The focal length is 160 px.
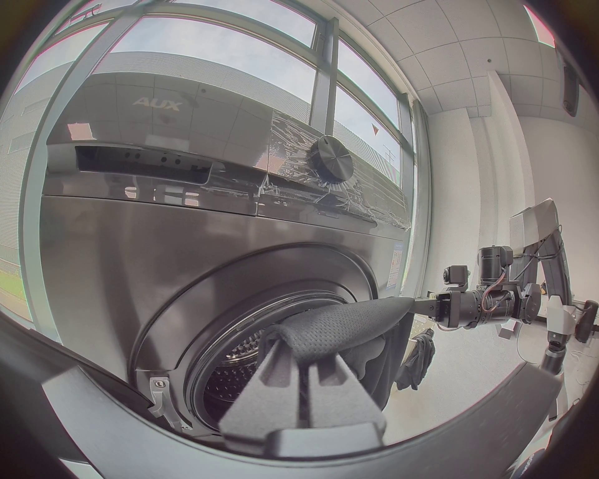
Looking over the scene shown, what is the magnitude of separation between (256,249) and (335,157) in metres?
0.134

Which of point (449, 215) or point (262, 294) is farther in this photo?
point (449, 215)

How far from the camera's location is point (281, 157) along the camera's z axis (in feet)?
0.479

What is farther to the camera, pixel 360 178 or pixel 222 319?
pixel 360 178

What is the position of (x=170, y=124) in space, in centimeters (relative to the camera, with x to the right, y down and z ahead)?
(-9.9, -8.7, 8.8)

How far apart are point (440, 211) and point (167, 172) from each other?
248.9 cm

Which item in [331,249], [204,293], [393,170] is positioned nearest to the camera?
[204,293]

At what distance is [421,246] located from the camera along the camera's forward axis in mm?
1699

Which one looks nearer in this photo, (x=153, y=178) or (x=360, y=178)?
(x=153, y=178)

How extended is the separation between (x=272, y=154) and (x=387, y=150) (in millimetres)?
1814

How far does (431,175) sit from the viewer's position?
5.702ft

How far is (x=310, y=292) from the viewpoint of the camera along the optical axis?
0.205 meters

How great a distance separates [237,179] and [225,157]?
21 millimetres

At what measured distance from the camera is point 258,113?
5.32 inches

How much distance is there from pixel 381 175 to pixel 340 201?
0.150 meters

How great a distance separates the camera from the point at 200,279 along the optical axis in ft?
0.413

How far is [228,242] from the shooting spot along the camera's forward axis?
5.27 inches

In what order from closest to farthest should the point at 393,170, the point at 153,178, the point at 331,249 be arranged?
the point at 153,178 < the point at 331,249 < the point at 393,170

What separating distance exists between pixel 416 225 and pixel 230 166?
84.04 inches

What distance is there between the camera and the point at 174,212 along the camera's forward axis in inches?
4.14

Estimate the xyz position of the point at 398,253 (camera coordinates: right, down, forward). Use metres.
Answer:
(0.233, 0.037, 0.347)

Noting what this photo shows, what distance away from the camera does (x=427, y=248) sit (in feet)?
5.751

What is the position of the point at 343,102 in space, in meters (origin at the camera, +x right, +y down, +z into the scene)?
(0.342, -1.037, 0.993)
